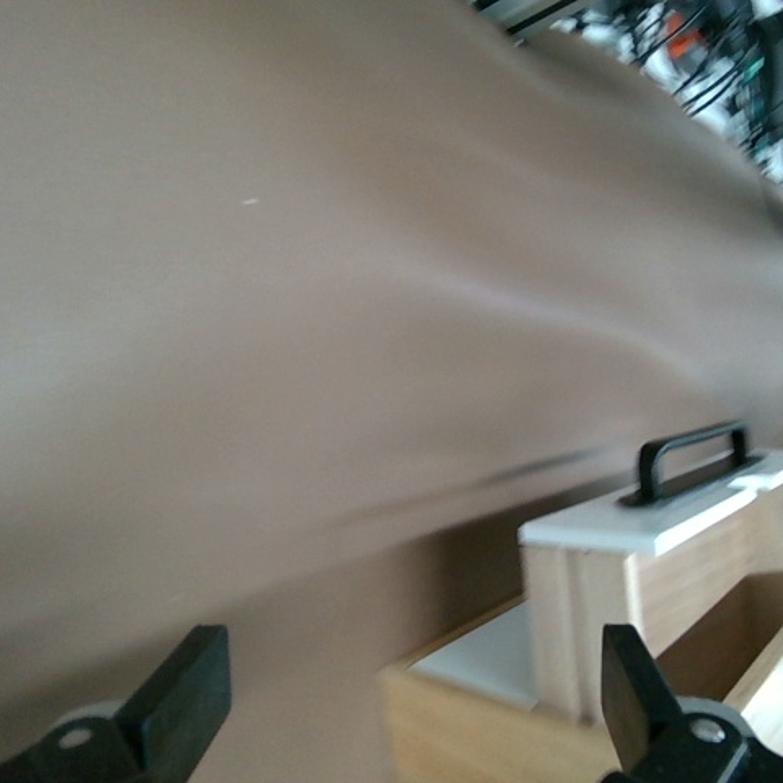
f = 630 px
For the fingers to line up with the black handle near [653, 490], the hand should shift 4.6 inches to the right.
Ignoring sideways offset, the black handle near [653, 490] is ahead of the fingertips along the approach axis by 7.0 inches.
